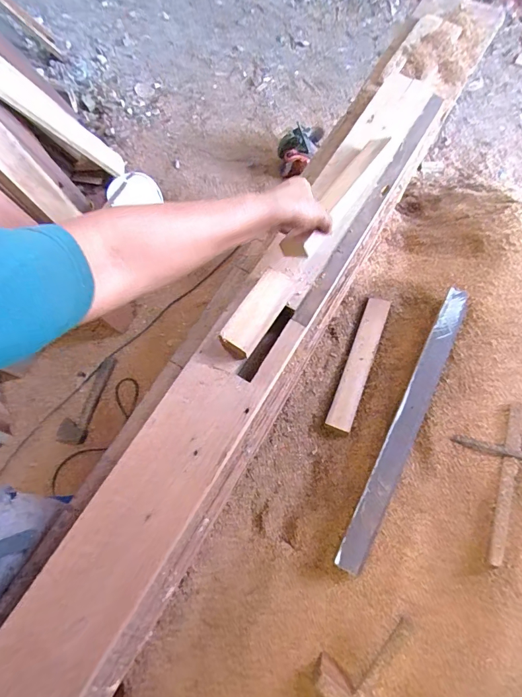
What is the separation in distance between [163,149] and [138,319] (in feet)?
2.80

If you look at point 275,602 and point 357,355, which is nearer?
point 275,602

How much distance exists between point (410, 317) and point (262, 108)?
4.569 feet

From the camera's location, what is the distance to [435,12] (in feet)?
3.07

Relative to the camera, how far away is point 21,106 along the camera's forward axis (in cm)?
129.9

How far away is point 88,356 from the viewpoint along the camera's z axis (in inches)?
56.38

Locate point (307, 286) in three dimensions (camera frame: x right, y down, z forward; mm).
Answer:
(79, -106, 653)

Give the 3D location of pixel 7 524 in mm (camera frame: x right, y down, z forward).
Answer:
(-362, 250, 547)

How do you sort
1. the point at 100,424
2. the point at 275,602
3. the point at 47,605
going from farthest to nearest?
the point at 100,424 → the point at 275,602 → the point at 47,605

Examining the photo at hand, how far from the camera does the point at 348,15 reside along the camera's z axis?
1.96 meters

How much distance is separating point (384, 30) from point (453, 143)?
0.70 metres

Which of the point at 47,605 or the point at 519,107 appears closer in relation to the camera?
the point at 47,605

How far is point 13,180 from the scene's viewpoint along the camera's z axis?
3.585ft

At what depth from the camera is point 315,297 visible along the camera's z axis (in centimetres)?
65.9

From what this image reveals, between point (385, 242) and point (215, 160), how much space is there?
3.275ft

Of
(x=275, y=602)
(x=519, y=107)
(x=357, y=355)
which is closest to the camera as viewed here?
(x=275, y=602)

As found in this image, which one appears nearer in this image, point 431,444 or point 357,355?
point 431,444

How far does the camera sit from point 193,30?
1.88 metres

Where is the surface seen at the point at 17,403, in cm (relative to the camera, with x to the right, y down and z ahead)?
(-88.1, 19.7, 138.7)

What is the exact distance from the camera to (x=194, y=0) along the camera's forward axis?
1881 mm

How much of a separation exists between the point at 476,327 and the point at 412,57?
25.09 inches

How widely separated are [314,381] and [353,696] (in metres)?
0.53

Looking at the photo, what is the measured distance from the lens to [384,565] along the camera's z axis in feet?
2.29
